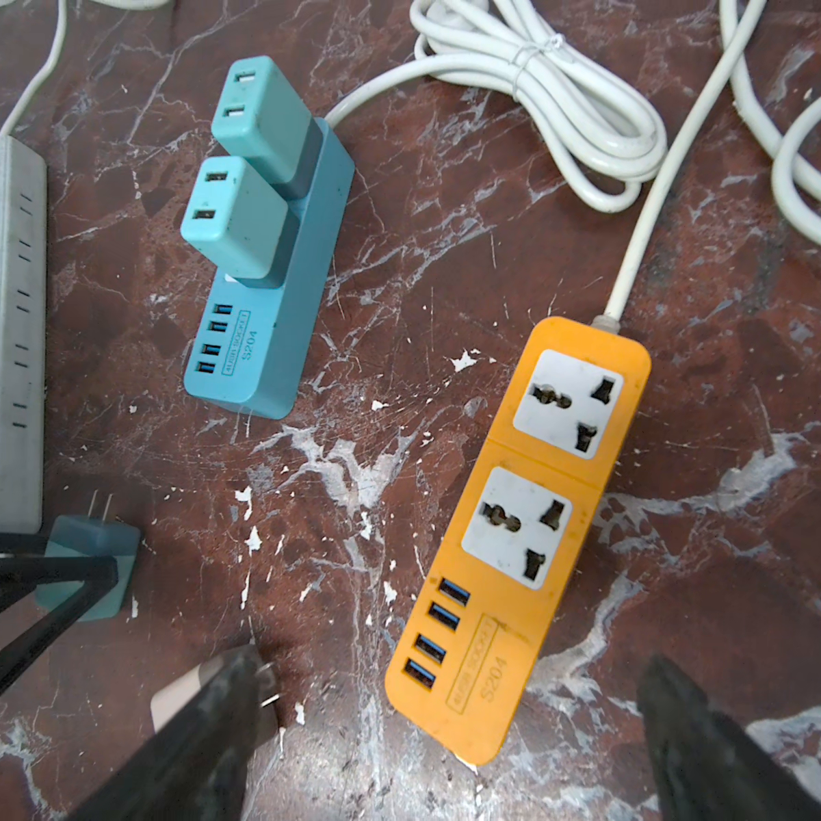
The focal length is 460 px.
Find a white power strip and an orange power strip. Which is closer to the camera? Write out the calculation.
White power strip: at (17, 319), depth: about 32.2 cm
Orange power strip: at (520, 540), depth: about 17.8 cm
Comparison: 17.8 < 32.2
Closer to the camera: orange power strip
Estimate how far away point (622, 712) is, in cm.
18.1
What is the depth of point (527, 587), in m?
0.17
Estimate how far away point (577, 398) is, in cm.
18.4
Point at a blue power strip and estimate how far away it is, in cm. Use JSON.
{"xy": [279, 299], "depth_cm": 24.1}
